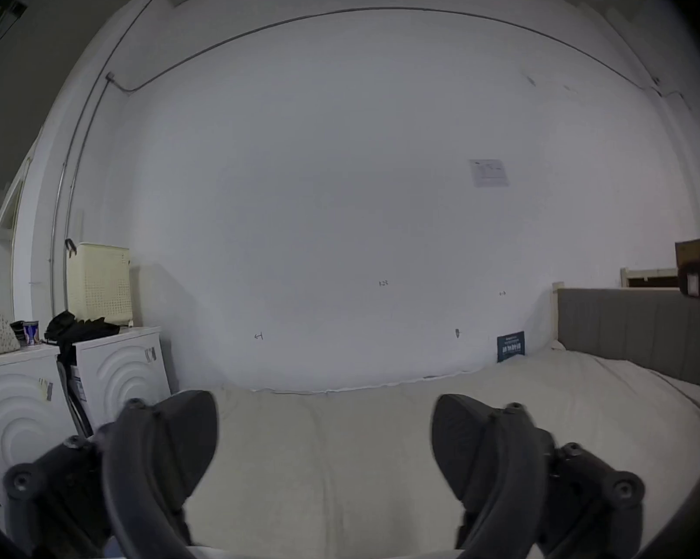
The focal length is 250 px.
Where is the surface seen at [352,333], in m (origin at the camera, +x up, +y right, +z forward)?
(-0.255, 0.015, 1.147)

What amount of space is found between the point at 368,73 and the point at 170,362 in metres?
2.180

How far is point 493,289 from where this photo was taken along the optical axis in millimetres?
1120

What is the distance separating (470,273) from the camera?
1129mm

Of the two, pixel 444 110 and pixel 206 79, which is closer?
pixel 444 110

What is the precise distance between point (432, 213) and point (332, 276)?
577 mm

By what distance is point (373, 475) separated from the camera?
46.3 cm

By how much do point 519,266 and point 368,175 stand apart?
0.912 meters

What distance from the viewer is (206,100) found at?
1233 mm

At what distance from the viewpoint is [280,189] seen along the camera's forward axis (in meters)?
1.182

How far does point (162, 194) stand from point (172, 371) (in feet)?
3.779

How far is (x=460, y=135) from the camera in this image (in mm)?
1140

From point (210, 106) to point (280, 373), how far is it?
5.786 feet

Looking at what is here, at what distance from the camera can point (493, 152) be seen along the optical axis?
1.129 meters

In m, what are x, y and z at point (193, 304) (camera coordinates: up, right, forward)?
(-0.144, -0.877, 1.207)

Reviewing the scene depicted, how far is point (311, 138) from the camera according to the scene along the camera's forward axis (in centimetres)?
117.9

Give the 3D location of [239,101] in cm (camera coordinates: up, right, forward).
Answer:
(115.6, -68.3, 121.4)

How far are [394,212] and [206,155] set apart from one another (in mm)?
1165

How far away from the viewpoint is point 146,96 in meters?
1.307

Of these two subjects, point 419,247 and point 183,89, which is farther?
point 183,89

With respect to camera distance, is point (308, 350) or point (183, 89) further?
point (183, 89)
